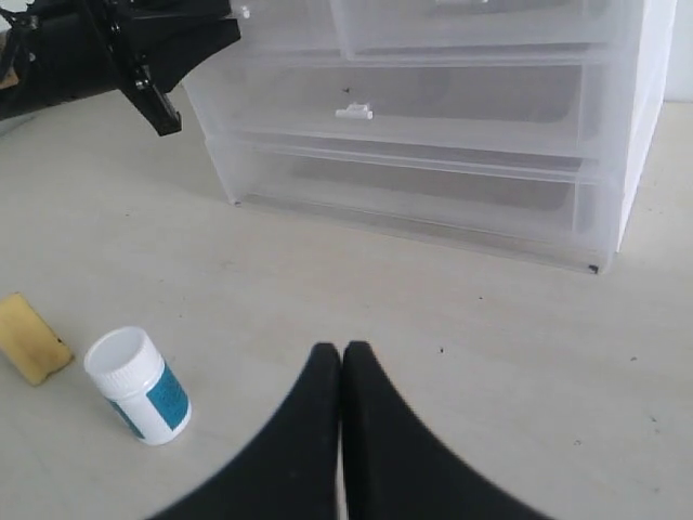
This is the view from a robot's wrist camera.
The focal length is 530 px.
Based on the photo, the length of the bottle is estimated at 76 mm.
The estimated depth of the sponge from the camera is 393 mm.
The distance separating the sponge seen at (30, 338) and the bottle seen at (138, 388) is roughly 152 mm.
